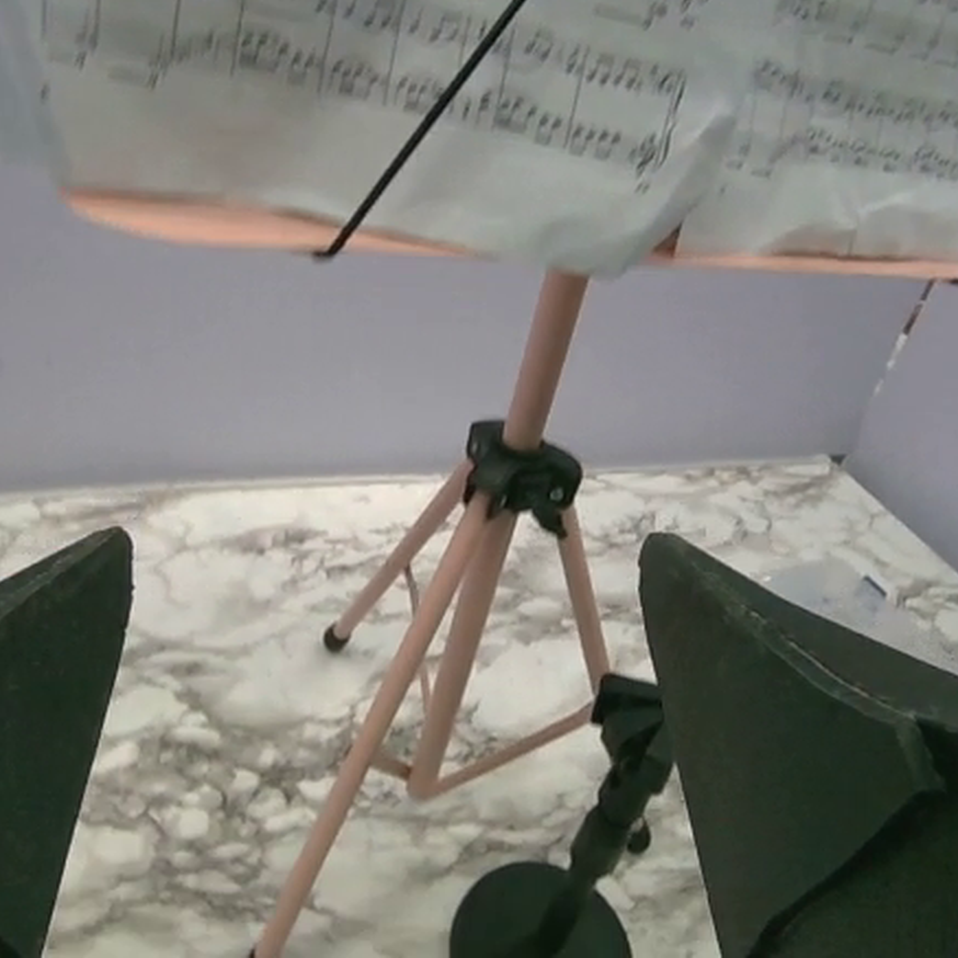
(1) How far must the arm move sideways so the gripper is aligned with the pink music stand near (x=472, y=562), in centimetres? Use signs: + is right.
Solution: +3.2
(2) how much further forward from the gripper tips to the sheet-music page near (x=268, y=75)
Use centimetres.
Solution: 13.8
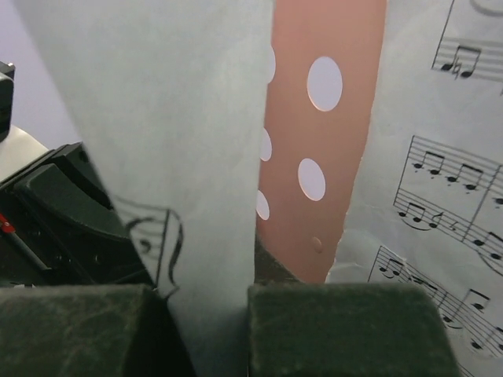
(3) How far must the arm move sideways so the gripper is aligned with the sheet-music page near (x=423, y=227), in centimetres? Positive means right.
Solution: +7.3
